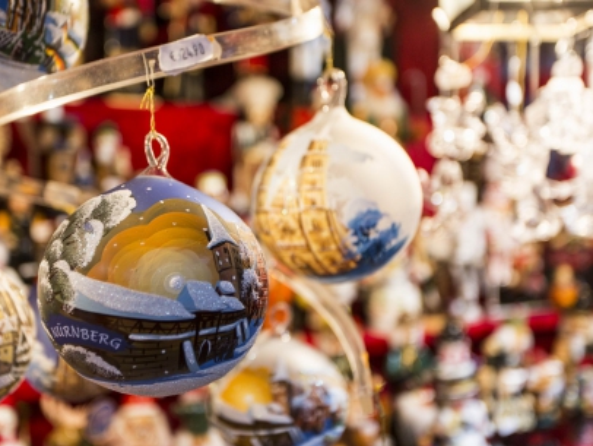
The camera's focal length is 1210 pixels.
> How wide is the hanging christmas bauble located at (152, 288), so I know how far to open the claw? Roughly is fine.
0.08 m
